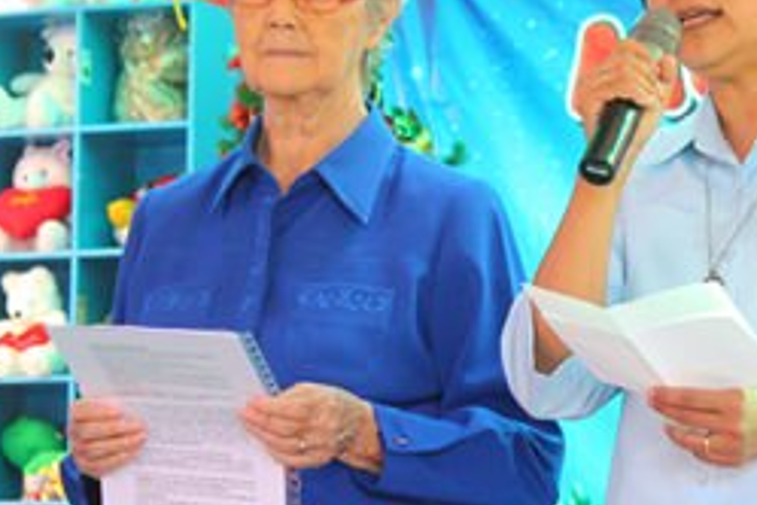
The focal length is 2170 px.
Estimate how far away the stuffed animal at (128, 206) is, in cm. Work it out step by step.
Opposite edges: (172, 174), (115, 243)
Actual size ≈ 24.7 cm
Apparent size = √((172 − 115)² + (243 − 174)²) = 89 px
Distance = focal length × actual size ÷ apparent size = 2170 × 24.7 ÷ 89 = 602.2 cm
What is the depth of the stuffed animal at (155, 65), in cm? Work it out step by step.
Opposite edges: (152, 10), (151, 122)
Actual size ≈ 30.9 cm
Apparent size = √((152 − 151)² + (122 − 10)²) = 112 px
Distance = focal length × actual size ÷ apparent size = 2170 × 30.9 ÷ 112 = 598.7 cm
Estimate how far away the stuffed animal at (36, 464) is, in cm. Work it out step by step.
Opposite edges: (32, 416), (32, 502)
Actual size ≈ 24.2 cm
Apparent size = 502 − 416 = 86 px
Distance = focal length × actual size ÷ apparent size = 2170 × 24.2 ÷ 86 = 610.6 cm
